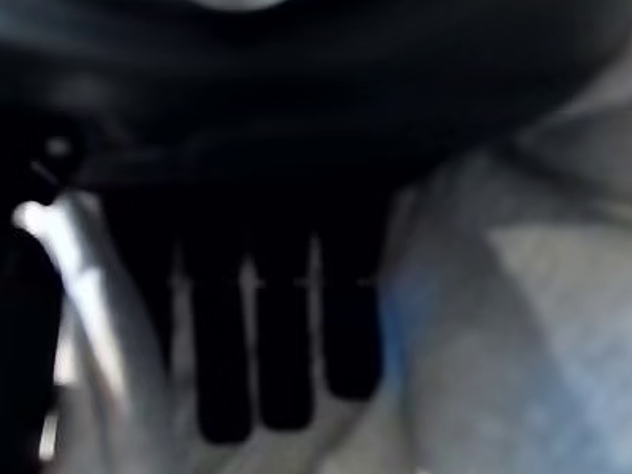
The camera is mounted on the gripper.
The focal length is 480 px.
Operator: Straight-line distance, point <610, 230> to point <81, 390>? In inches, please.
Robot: 3.4 in
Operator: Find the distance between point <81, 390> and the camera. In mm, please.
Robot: 67 mm
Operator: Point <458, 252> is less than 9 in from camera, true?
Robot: Yes
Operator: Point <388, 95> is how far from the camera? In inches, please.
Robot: 2.7 in
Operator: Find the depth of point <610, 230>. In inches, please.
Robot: 3.2 in
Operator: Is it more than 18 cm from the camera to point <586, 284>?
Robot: No
